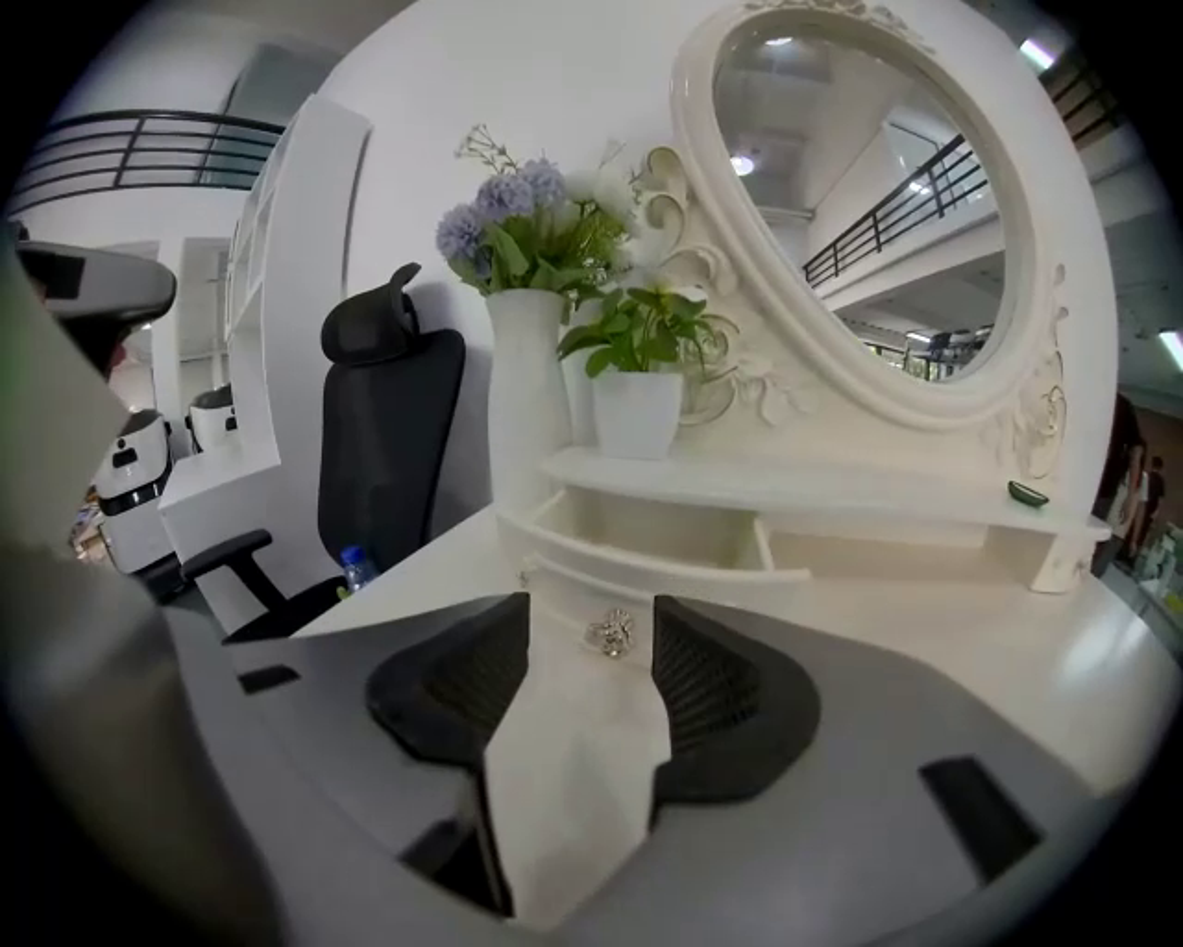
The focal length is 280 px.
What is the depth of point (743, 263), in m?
0.211
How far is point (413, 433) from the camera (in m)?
0.413
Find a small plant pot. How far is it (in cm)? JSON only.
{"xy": [638, 411], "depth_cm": 20.1}
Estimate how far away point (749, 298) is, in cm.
22.4
